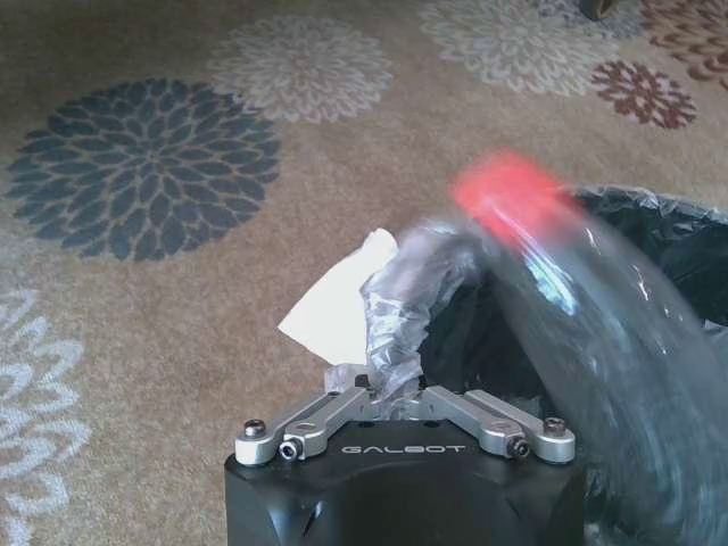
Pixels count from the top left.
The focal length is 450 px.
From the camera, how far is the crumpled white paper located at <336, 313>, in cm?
Around 55.2 cm.
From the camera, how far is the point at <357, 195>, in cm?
Around 67.5 cm.
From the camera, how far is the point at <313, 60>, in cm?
Around 83.7 cm.
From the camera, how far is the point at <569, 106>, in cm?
Around 85.3 cm.
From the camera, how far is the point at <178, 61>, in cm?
Around 79.4 cm.
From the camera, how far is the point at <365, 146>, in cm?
Around 73.2 cm.
